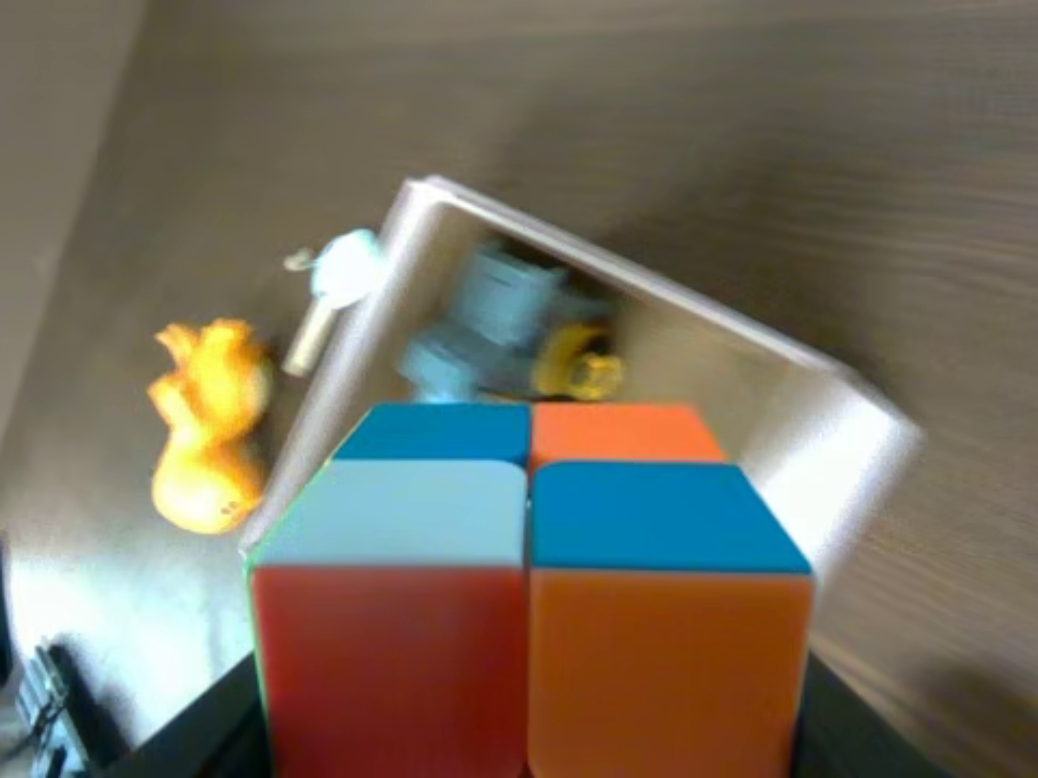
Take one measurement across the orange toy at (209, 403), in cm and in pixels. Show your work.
Real span ≈ 14.4 cm
Endpoints: (209, 325), (209, 532)
Span in the image = 532 - 325 = 207 px
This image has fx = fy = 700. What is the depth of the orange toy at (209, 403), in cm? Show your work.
Distance from the camera = focal length * real span / span in the image = 700 * 14.4 / 207 = 48.7 cm
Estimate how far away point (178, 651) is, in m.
0.53
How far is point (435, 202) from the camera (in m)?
0.29
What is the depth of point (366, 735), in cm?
6.9
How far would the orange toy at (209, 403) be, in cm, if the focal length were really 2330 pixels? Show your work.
Distance from the camera = focal length * real span / span in the image = 2330 * 14.4 / 207 = 162.1 cm
